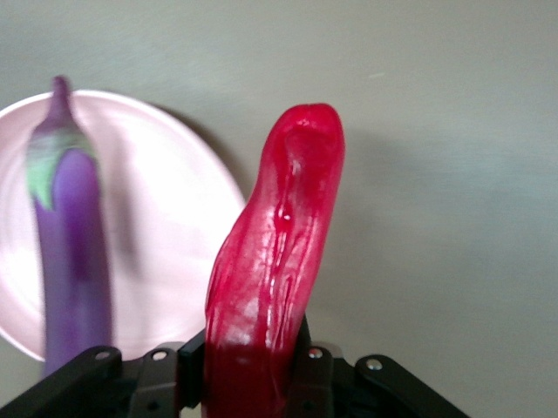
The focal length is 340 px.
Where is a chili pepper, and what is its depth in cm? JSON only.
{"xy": [264, 273], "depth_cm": 11.1}
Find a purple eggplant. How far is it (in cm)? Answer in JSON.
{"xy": [63, 170], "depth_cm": 18.8}
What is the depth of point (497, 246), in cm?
23.5
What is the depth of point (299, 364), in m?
0.109
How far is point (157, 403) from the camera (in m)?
0.085
